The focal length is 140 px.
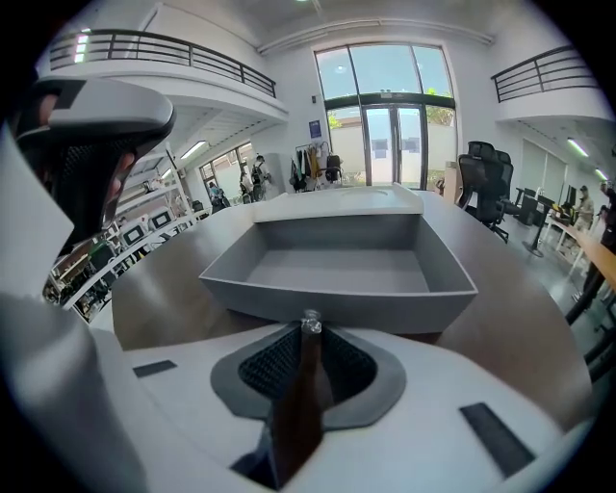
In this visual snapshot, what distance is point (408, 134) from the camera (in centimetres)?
282.1

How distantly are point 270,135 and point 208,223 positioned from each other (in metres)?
4.517

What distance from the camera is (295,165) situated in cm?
370.8

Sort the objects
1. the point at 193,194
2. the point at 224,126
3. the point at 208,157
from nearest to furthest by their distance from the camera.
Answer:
1. the point at 224,126
2. the point at 208,157
3. the point at 193,194

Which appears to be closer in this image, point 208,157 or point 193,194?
point 208,157

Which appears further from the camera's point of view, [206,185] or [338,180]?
[206,185]

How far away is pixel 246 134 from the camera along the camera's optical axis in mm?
3677

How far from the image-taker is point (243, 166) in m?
4.567

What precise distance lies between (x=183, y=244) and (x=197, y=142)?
4.066 m

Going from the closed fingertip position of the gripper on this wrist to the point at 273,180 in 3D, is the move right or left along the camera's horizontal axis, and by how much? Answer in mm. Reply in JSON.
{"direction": "left", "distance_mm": 1104}

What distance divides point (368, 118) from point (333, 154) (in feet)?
4.580

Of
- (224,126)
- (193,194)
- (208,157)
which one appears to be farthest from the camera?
(193,194)

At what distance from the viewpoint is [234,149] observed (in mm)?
4288

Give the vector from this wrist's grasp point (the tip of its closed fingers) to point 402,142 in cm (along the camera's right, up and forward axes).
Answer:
(246.6, 293.1, 289.9)

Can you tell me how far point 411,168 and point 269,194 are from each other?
413.7cm

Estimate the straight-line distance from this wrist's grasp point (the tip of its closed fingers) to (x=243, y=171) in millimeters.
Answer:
5688

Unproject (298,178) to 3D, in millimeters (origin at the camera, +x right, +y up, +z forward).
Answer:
(-365, 1990, 3818)

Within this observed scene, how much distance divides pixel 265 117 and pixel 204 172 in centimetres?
435.7

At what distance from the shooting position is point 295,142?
140.14 inches

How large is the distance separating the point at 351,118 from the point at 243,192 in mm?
4134

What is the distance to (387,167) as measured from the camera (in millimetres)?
3514

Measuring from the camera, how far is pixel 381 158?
3.438 meters

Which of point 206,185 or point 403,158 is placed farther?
point 206,185

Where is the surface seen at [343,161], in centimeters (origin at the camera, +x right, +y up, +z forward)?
(88.3, 248.7, 366.8)

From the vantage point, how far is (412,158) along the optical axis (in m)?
3.133

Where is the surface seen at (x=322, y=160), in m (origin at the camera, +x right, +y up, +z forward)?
(0.295, 2.371, 3.489)
